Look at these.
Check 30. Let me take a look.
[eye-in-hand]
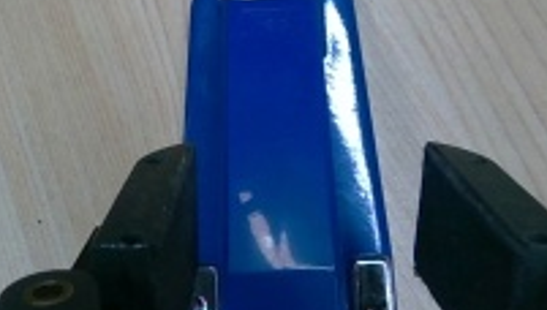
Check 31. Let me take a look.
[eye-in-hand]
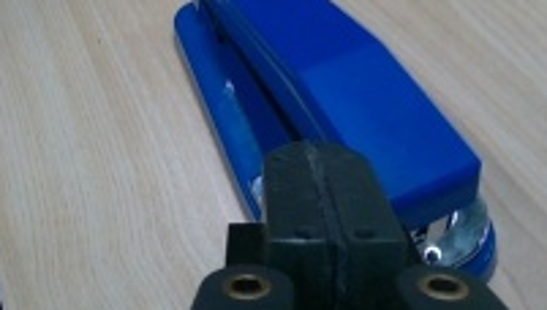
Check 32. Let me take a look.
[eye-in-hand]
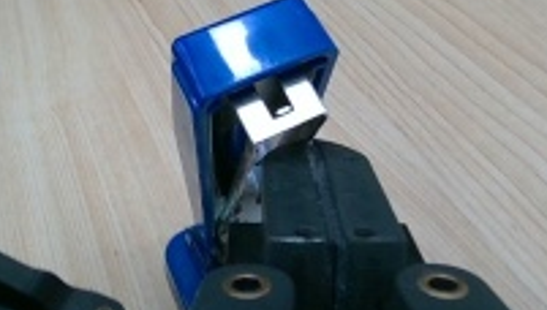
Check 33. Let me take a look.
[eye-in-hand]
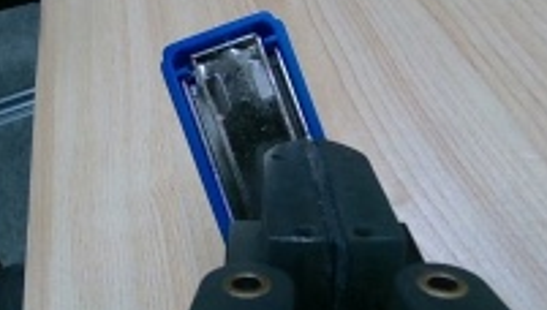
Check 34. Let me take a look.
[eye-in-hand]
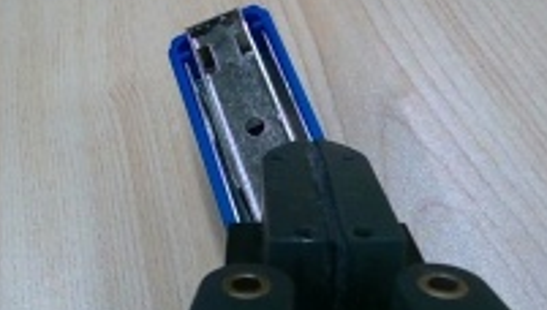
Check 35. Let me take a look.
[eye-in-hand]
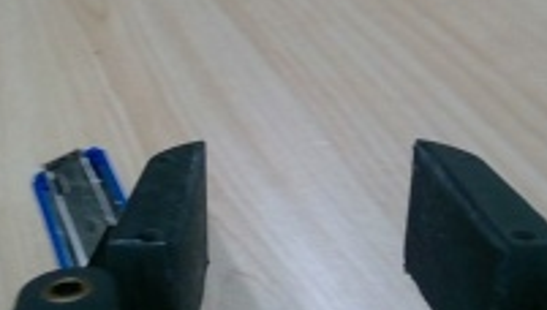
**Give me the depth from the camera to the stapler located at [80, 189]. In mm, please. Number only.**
177

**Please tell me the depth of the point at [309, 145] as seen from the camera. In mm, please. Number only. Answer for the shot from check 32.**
115

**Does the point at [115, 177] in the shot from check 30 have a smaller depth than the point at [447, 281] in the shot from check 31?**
no

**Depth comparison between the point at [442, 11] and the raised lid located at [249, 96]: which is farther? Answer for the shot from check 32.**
point at [442, 11]

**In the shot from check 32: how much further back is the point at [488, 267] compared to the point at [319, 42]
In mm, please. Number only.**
104

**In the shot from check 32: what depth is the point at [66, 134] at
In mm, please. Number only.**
272

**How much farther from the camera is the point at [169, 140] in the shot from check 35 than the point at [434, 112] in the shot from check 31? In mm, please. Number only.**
119

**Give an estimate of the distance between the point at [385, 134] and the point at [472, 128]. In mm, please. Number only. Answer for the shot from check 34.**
22

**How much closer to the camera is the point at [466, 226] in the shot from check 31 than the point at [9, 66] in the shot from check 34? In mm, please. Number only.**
58

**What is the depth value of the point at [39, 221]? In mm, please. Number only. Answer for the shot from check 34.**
172

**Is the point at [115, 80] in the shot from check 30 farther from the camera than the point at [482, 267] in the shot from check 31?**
yes

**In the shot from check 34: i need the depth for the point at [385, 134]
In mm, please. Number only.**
160

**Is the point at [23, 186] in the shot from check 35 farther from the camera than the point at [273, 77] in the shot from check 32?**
yes

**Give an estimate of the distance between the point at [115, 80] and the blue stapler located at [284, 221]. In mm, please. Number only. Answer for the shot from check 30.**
85

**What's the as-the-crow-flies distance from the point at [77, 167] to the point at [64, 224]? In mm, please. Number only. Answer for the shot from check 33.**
29

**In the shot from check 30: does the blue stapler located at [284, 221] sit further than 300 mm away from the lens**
no

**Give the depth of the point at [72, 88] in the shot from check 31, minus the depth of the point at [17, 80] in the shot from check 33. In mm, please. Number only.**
-1185

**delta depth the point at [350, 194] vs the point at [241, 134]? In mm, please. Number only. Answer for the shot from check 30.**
21

